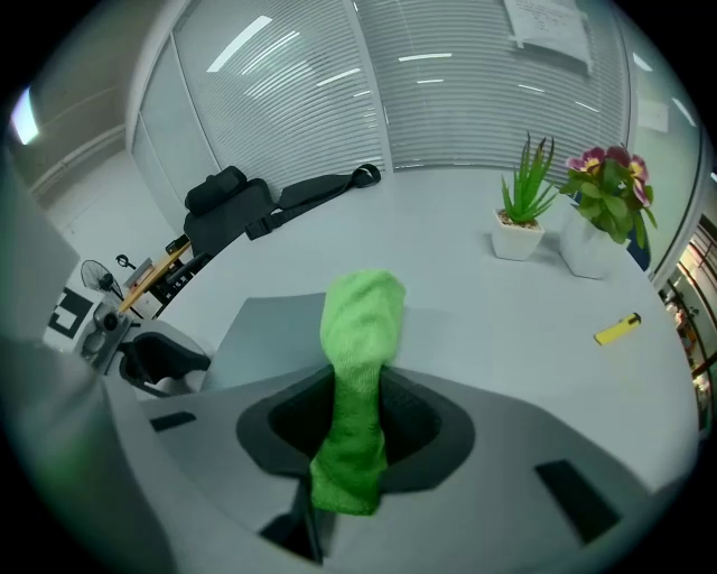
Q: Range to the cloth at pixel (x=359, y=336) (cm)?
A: About 10.1cm from the camera.
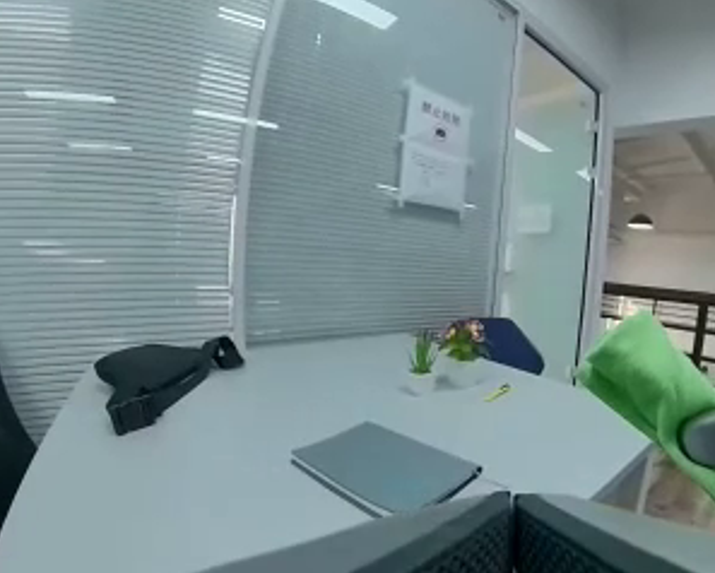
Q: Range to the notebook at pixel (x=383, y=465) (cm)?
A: About 43.7cm from the camera.
